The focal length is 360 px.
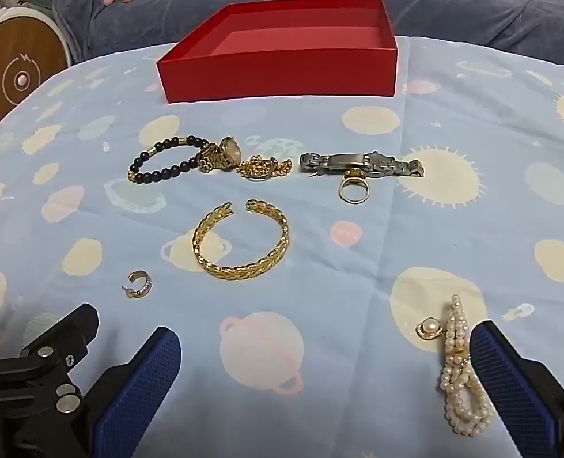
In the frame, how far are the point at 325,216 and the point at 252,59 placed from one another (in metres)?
0.181

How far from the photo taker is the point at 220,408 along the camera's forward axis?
0.150 metres

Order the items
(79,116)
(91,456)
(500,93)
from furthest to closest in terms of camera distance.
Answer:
(79,116), (500,93), (91,456)

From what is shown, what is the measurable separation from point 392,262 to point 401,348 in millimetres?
52

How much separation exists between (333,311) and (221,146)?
15.0 cm

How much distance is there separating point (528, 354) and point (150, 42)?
47.05 inches

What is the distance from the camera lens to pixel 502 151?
24.3cm

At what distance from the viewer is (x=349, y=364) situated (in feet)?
0.515

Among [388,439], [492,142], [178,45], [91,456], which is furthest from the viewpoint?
[178,45]

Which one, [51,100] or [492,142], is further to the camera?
[51,100]

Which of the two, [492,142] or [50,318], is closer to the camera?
[50,318]

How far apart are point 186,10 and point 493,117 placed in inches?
37.79

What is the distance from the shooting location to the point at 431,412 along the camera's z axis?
134 millimetres

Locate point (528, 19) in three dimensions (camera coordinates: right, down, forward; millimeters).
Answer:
(621, -548, 632)

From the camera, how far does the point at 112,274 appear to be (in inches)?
8.32

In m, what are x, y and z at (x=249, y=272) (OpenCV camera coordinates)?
(-0.019, 0.025, 0.200)

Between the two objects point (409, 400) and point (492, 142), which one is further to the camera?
point (492, 142)

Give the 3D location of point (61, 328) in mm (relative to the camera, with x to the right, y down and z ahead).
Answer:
(-98, 43, 130)

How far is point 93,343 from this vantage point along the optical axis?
179 mm

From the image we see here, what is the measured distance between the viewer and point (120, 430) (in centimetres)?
7.1

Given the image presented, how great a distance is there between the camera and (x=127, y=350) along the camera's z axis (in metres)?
0.175

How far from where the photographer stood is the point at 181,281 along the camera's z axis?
20.2cm

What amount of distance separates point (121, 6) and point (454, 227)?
1.272m
